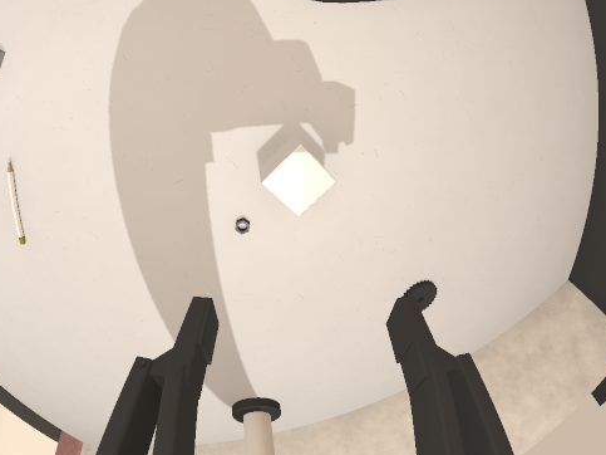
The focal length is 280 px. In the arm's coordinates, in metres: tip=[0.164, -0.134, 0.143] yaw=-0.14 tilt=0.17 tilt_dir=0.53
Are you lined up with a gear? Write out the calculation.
Gear: pixel (422, 293)
Going straight down, the gripper lands at: (275, 199)
Offset right in the image ≈ 0.195 m
Offset up in the image ≈ -0.137 m
Image right, in the arm's axes = (cos(yaw), sin(yaw)) = (cos(-0.14), sin(-0.14)) = (0.990, -0.140)
Image up, in the arm's axes = (-sin(yaw), cos(yaw)) = (0.140, 0.990)
Move = offset right × image right + offset up × image up = 0.195 × (0.990, -0.140) + (-0.137) × (0.140, 0.990) = (0.174, -0.163) m
Goal = tip + move = (0.164, -0.134) + (0.174, -0.163) = (0.338, -0.297) m
Distance to move = √(0.174² + (-0.163)²) = 0.238 m
Lined up (within 0.02 m)? 0.238 ≥ 0.02, so no
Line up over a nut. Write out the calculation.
Nut: pixel (242, 221)
Going straight down, the gripper lands at: (275, 199)
Offset right in the image ≈ -0.031 m
Offset up in the image ≈ -0.017 m
Image right, in the arm's axes = (cos(yaw), sin(yaw)) = (cos(-0.14), sin(-0.14)) = (0.990, -0.140)
Image up, in the arm's axes = (-sin(yaw), cos(yaw)) = (0.140, 0.990)
Move = offset right × image right + offset up × image up = -0.031 × (0.990, -0.140) + (-0.017) × (0.140, 0.990) = (-0.033, -0.012) m
Goal = tip + move = (0.164, -0.134) + (-0.033, -0.012) = (0.131, -0.146) m
Distance to move = √((-0.033)² + (-0.012)²) = 0.035 m
Lined up before the move (within 0.02 m)? 0.035 ≥ 0.02, so no
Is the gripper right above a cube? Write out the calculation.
Cube: pixel (295, 176)
Going straight down, the gripper lands at: (275, 199)
Offset right in the image ≈ 0.010 m
Offset up in the image ≈ 0.035 m
Image right, in the arm's axes = (cos(yaw), sin(yaw)) = (cos(-0.14), sin(-0.14)) = (0.990, -0.140)
Image up, in the arm's axes = (-sin(yaw), cos(yaw)) = (0.140, 0.990)
Move = offset right × image right + offset up × image up = 0.010 × (0.990, -0.140) + 0.035 × (0.140, 0.990) = (0.015, 0.033) m
Goal = tip + move = (0.164, -0.134) + (0.015, 0.033) = (0.179, -0.101) m
Distance to move = √(0.015² + 0.033²) = 0.036 m
Lined up (within 0.02 m)? 0.036 ≥ 0.02, so no
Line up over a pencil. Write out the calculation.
Pencil: pixel (15, 204)
Going straight down, the gripper lands at: (275, 199)
Offset right in the image ≈ -0.297 m
Offset up in the image ≈ 0.018 m
Image right, in the arm's axes = (cos(yaw), sin(yaw)) = (cos(-0.14), sin(-0.14)) = (0.990, -0.140)
Image up, in the arm's axes = (-sin(yaw), cos(yaw)) = (0.140, 0.990)
Move = offset right × image right + offset up × image up = -0.297 × (0.990, -0.140) + 0.018 × (0.140, 0.990) = (-0.292, 0.059) m
Goal = tip + move = (0.164, -0.134) + (-0.292, 0.059) = (-0.128, -0.075) m
Distance to move = √((-0.292)² + 0.059²) = 0.298 m
Lined up before the move (within 0.02 m)? 0.298 ≥ 0.02, so no
